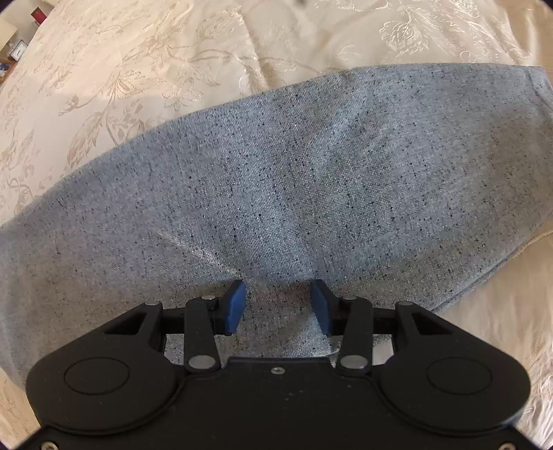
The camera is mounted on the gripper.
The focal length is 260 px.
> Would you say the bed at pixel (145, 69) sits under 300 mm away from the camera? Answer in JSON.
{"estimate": true}
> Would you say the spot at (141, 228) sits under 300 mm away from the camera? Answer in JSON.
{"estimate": true}
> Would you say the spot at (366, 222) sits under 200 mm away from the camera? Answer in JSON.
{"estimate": true}
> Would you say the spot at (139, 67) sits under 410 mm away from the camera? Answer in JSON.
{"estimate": true}
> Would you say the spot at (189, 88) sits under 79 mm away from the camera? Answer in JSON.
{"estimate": false}
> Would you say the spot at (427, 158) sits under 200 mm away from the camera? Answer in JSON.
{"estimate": true}
